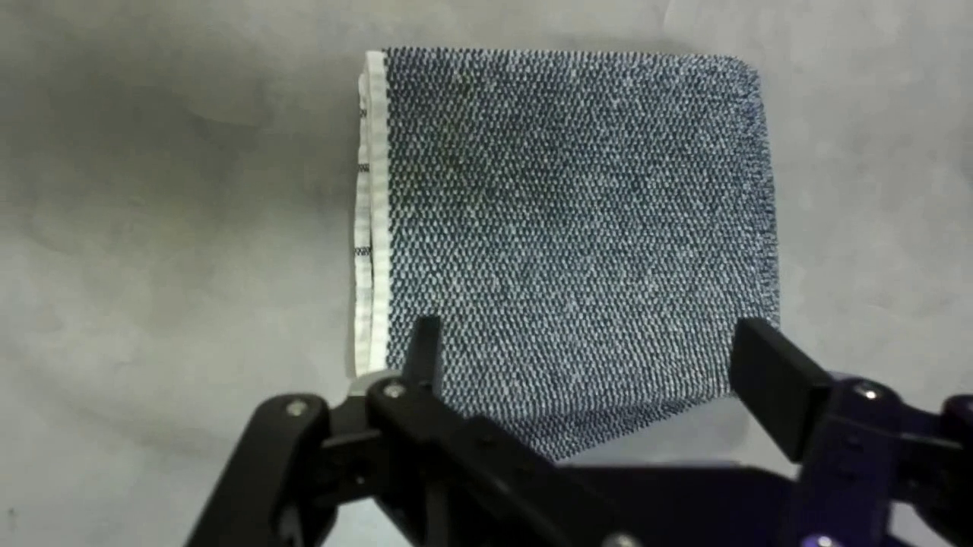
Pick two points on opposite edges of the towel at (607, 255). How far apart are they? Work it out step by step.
Real size: about 22.5 cm
Endpoints: (354, 250), (776, 259)
Apparent size = sqrt((776 - 354)^2 + (259 - 250)^2) = 422 px
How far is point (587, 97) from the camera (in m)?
0.27
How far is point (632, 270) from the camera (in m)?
0.28
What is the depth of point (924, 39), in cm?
36.9
